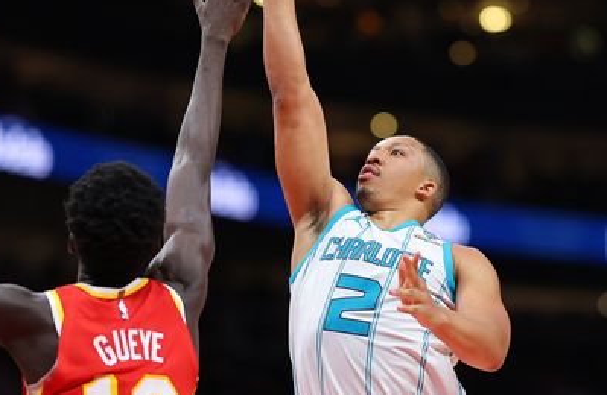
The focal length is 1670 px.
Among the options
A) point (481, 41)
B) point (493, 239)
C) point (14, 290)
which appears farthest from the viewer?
point (481, 41)

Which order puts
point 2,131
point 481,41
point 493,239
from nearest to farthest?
1. point 2,131
2. point 493,239
3. point 481,41

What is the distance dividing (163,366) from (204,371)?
630 inches

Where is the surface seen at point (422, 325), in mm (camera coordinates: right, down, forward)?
(377, 408, 5324)

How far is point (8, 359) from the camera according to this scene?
19.0 metres

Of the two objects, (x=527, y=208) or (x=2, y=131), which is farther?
(x=527, y=208)

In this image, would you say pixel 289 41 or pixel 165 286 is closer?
pixel 165 286

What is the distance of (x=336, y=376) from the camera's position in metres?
5.39

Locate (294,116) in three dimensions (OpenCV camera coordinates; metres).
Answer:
(-0.03, -0.28, 5.70)

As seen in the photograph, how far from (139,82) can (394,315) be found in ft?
68.5

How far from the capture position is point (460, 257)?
18.1 feet

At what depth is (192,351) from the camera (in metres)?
4.55

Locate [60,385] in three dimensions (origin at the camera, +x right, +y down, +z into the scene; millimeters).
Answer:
(-621, 479, 4293)

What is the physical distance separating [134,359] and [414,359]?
4.22 feet

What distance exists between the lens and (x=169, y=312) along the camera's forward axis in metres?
4.52

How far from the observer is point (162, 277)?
4.69 m

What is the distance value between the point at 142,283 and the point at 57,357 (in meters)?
0.36

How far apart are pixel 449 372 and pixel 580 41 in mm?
23979

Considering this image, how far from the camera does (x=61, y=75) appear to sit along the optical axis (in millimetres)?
25448

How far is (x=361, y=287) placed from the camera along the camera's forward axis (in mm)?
5455

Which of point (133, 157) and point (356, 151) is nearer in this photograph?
point (133, 157)

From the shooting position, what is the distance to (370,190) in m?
5.74

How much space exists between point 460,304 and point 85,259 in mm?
1367
